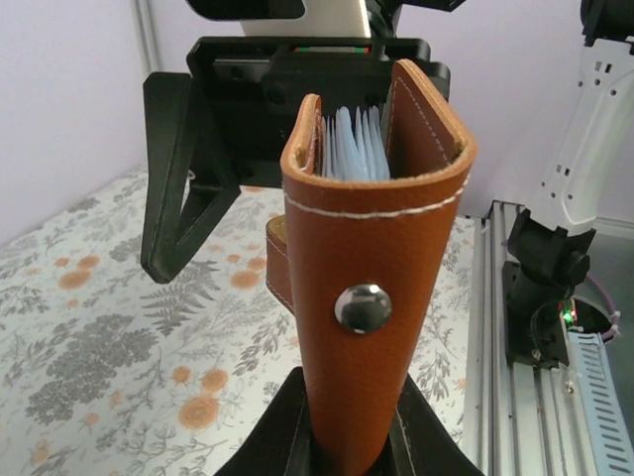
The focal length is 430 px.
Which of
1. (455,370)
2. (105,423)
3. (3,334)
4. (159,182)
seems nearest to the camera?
(159,182)

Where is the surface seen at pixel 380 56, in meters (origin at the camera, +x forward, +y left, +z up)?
(0.160, -0.024, 0.068)

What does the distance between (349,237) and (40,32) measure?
81.9cm

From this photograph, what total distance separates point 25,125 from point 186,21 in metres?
0.35

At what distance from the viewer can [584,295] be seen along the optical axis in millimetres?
597

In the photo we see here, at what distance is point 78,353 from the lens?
51.0 cm

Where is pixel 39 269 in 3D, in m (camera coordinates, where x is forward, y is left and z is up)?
(0.640, 0.401, -0.045)

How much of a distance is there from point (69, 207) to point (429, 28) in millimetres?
702

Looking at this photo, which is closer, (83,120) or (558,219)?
(558,219)

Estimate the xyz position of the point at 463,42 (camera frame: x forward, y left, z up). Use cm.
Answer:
(70.2, -24.6, 32.8)

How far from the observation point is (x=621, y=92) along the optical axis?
379 mm

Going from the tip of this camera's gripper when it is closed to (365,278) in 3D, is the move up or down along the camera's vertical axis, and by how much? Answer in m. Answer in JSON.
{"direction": "up", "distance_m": 0.030}

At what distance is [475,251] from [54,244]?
671 millimetres

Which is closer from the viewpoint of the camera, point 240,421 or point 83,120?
point 240,421

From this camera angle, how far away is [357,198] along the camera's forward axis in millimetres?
45

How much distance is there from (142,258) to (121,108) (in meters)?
0.82

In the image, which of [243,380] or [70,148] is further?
[70,148]

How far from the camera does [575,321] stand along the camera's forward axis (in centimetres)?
55.4

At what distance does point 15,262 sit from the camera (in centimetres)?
65.4

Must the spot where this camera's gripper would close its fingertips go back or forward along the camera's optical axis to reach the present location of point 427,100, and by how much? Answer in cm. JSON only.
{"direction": "back", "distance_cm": 2.6}

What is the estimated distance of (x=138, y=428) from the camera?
43.1 centimetres

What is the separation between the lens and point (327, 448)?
71mm

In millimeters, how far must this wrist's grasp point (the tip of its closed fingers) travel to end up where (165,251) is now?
93

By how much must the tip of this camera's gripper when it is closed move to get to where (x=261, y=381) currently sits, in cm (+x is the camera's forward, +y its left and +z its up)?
(38.3, 6.8, -12.4)

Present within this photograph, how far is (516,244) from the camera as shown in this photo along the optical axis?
509 mm

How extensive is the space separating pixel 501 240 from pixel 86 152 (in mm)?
760

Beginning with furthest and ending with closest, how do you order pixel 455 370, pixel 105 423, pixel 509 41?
pixel 509 41 > pixel 455 370 > pixel 105 423
